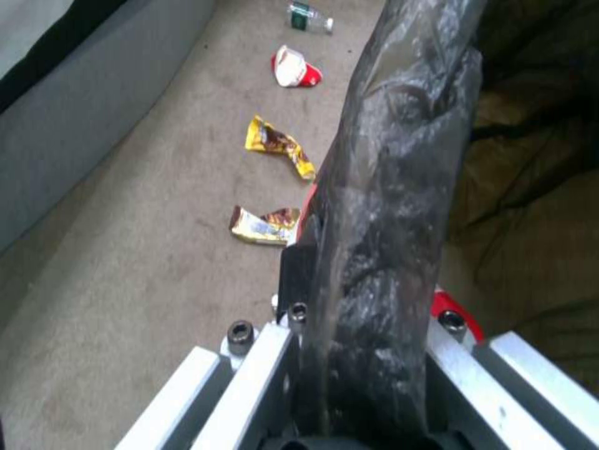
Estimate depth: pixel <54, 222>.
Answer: roughly 56.8 cm
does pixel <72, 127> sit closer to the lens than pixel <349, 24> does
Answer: yes
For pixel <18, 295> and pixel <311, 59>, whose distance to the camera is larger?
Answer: pixel <311, 59>
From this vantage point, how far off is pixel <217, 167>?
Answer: roughly 69.0 cm
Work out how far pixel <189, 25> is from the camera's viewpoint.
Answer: roughly 92.9 cm
